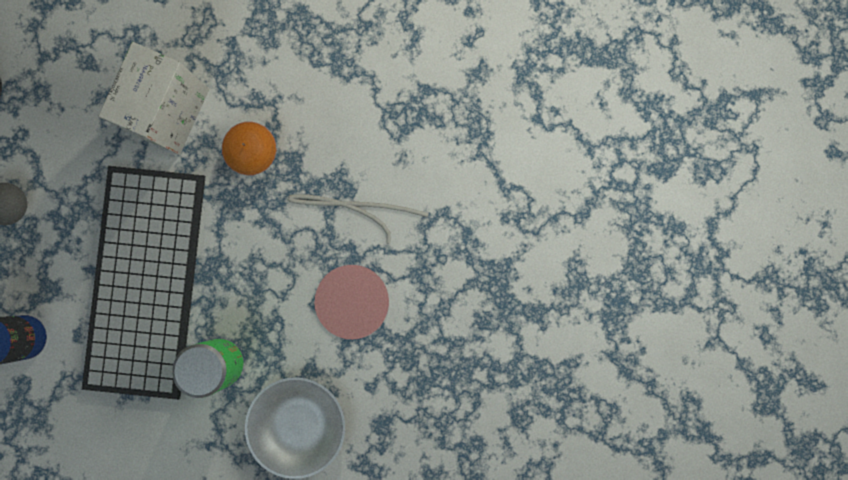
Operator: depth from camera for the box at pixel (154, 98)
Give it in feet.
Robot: 3.8 ft.
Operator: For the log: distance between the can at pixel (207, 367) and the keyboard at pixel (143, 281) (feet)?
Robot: 0.6 ft.
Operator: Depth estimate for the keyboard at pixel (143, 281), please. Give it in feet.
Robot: 4.3 ft.
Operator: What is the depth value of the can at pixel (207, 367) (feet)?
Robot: 3.9 ft.
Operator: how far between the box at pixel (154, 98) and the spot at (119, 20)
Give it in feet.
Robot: 0.8 ft.
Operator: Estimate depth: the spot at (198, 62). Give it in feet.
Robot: 4.4 ft.
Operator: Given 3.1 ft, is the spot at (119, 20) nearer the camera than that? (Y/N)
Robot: N.
